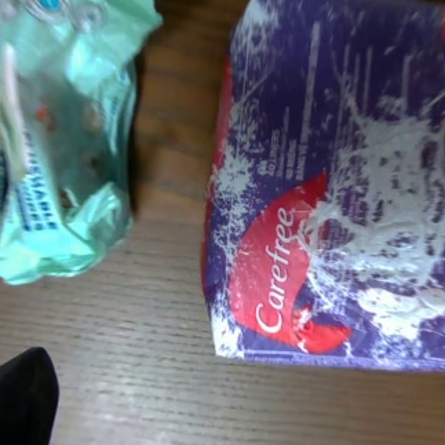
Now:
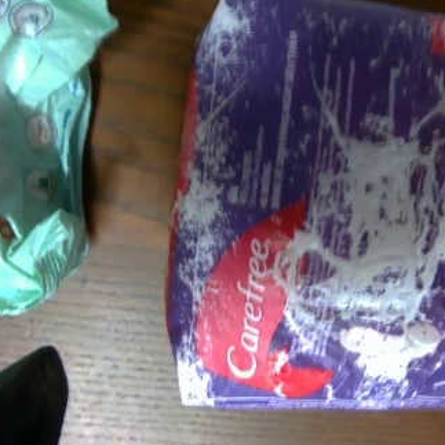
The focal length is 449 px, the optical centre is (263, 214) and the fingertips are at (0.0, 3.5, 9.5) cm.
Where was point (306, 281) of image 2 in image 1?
[327, 246]
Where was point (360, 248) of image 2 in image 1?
[375, 216]
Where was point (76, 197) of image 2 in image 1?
[122, 176]
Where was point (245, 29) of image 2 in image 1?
[274, 22]
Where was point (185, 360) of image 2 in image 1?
[218, 315]
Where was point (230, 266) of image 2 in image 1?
[259, 231]
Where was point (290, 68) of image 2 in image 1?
[313, 55]
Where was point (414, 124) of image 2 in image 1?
[425, 104]
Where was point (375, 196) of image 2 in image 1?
[389, 169]
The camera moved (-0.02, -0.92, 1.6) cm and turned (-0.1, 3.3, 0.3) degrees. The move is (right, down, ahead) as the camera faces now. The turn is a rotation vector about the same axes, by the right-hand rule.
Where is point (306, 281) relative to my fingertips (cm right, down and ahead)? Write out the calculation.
In image 1: (327, 246)
Lens distortion: small
With the camera's turn undone = (327, 246) rotated by (0.1, -3.3, -0.3) degrees = (301, 245)
Disparity in y = 245 − 281 = -36 px
Pixels from centre = 245 − 214 = 31 px
Depth = (focal length × move down − pixels from centre × move ahead) / disparity = (449 × (-0.92) − 31 × 1.6) / (-36) = (-413.08 − 49.6) / (-36) = -462.68 / (-36) = 12.9 cm
Right of the camera = (x − centre x) × depth / focal length = (306 − 263) × 12.9 / 449 = 1.2 cm
Down from the camera = (y − centre y) × depth / focal length = (281 − 214) × 12.9 / 449 = 1.9 cm
From the fingertips = (right, down, depth) − fingertips = (1.2, 1.9, 12.9) − (0.0, 3.5, 9.5) = (1.2, -1.6, 3.4) cm
Would closing now pinch that exact spot? no
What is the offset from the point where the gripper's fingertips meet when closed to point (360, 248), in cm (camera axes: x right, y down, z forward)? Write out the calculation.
In image 1: (375, 216)
Lens distortion: small
With the camera's turn undone = (375, 216) rotated by (0.1, -3.3, -0.3) degrees = (348, 215)
Disparity in y = 215 − 248 = -33 px
Pixels from centre = 215 − 214 = 1 px
Depth = (focal length × move down − pixels from centre × move ahead) / disparity = (449 × (-0.92) − 1 × 1.6) / (-33) = (-413.08 − 1.6) / (-33) = -414.68 / (-33) = 12.6 cm
Right of the camera = (x − centre x) × depth / focal length = (360 − 263) × 12.6 / 449 = 2.7 cm
Down from the camera = (y − centre y) × depth / focal length = (248 − 214) × 12.6 / 449 = 1.0 cm
From the fingertips = (right, down, depth) − fingertips = (2.7, 1.0, 12.6) − (0.0, 3.5, 9.5) = (2.7, -2.5, 3.1) cm
Would closing now pinch that exact spot? no
